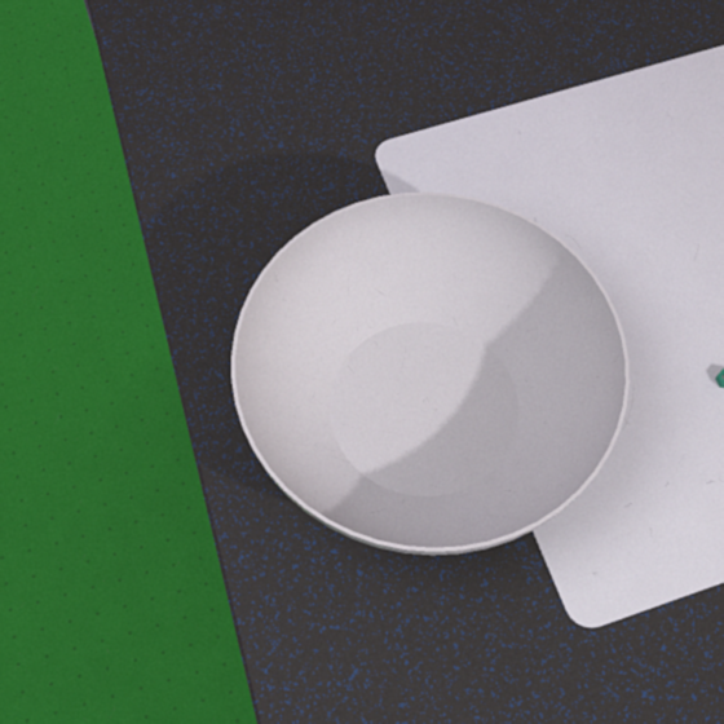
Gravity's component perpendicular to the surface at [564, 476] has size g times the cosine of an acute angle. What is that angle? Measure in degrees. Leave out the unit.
53
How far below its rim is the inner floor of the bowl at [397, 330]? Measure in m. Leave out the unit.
0.06
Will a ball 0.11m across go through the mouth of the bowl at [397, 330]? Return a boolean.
true
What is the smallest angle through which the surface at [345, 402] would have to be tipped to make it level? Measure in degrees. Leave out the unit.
0
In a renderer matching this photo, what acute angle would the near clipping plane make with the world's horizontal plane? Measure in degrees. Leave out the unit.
25
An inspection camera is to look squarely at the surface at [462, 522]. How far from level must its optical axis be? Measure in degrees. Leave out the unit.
47
